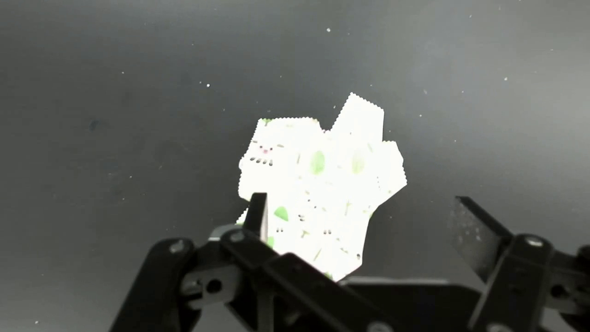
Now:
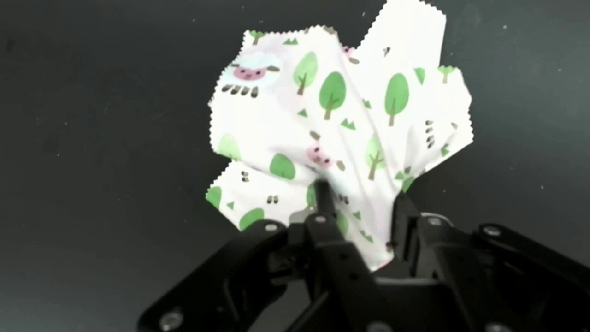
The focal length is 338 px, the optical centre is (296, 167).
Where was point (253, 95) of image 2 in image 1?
[270, 164]
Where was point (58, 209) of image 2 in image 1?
[121, 237]
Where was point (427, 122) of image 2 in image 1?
[377, 177]
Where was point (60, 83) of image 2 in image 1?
[128, 150]
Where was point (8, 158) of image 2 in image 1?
[85, 202]
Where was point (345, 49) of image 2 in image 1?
[323, 131]
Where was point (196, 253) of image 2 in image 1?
hidden
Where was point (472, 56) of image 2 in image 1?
[402, 133]
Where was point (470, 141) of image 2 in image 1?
[405, 184]
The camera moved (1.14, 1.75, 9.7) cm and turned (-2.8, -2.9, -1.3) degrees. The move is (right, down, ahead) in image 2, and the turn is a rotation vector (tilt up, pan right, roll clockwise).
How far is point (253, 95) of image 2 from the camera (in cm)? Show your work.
Same point in image 1: (270, 164)
Lens distortion: small
With the camera's turn undone = (270, 164) rotated by (2.8, 2.9, 1.3) degrees = (287, 147)
Disparity in y = 147 − 95 = 52 px
Pixels from centre = 147 − 167 = -20 px
Depth = (focal length × move down − pixels from centre × move ahead) ÷ disparity = (338 × 1.75 − (-20) × 9.7) ÷ 52 = (591.5 − (-194)) ÷ 52 = 785.5 ÷ 52 = 15.1 cm
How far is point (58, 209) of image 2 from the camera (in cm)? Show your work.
Same point in image 1: (121, 237)
Lens distortion: small
With the camera's turn undone = (121, 237) rotated by (2.8, 2.9, 1.3) degrees = (142, 215)
Disparity in x = 142 − 58 = 84 px
Pixels from centre = 142 − 296 = -154 px
Depth = (focal length × move right − pixels from centre × move ahead) ÷ disparity = (338 × 1.14 − (-154) × 9.7) ÷ 84 = (385.32 − (-1493.8)) ÷ 84 = 1879.12 ÷ 84 = 22.4 cm
